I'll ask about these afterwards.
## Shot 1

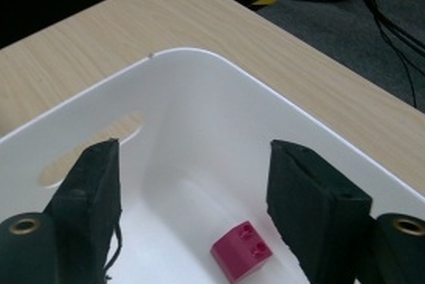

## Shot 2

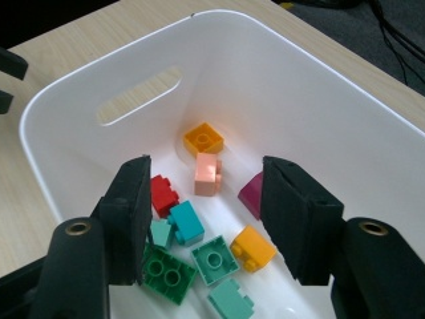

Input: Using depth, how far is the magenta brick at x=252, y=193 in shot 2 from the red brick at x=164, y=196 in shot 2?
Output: 84 mm
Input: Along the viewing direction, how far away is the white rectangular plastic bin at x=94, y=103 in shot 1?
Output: 203 mm
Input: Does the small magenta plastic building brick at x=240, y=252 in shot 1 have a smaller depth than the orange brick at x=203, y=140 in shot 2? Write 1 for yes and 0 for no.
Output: 1
